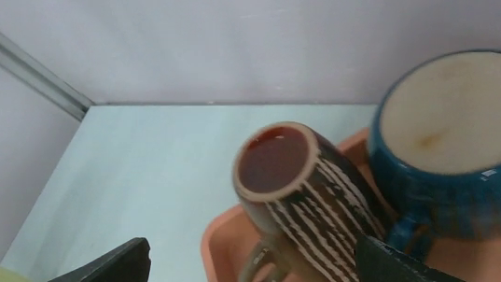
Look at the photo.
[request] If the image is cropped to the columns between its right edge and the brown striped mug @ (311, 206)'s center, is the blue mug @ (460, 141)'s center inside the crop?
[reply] yes
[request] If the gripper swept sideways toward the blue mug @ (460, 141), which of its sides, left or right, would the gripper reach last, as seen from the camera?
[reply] right
